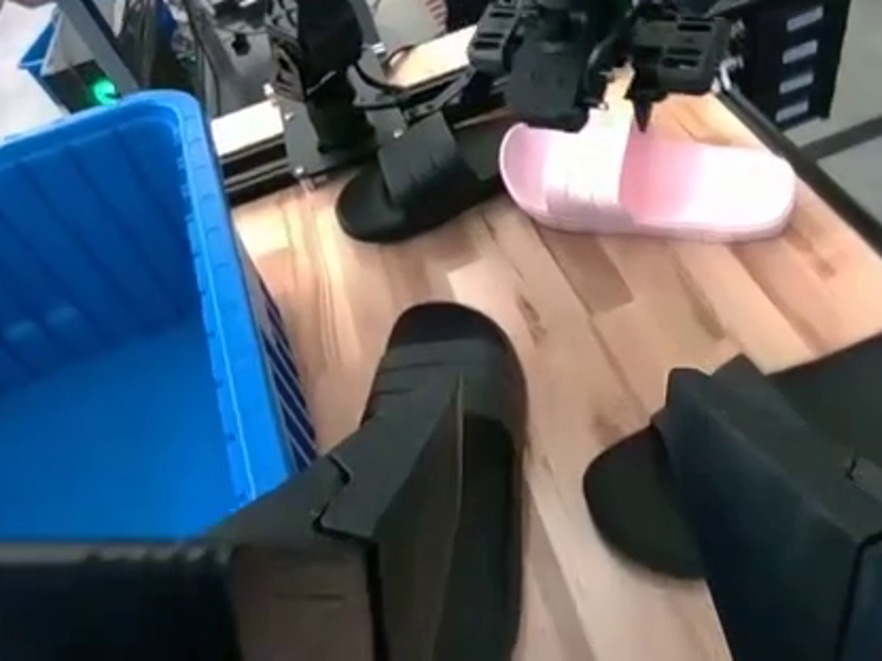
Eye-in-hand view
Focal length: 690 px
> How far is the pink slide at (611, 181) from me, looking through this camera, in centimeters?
Roughly 56.2 cm
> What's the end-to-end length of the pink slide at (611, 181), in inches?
Roughly 9.6 in
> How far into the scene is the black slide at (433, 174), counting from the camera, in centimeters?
Roughly 61.2 cm
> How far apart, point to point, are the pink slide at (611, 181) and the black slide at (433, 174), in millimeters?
Roughly 160 mm
